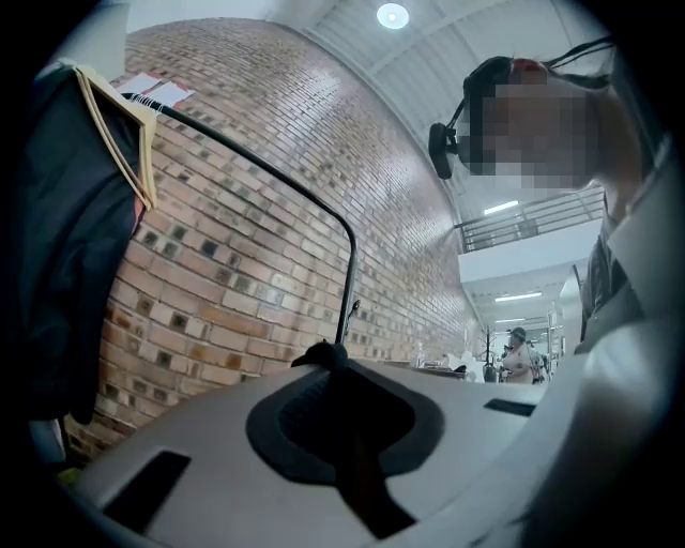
Prompt: What's the distance from my viewpoint to the spot at pixel [396, 154]?
(A) 2669 mm (B) 1262 mm (C) 1835 mm
Response: C

Prompt: How far is it from the spot at pixel [317, 171] over to the spot at pixel [223, 378]?
(A) 1025 mm (B) 673 mm
Response: A

Prompt: Is the spot at pixel [346, 302] less than 200 mm from the camera?
(A) Yes (B) No
Response: B

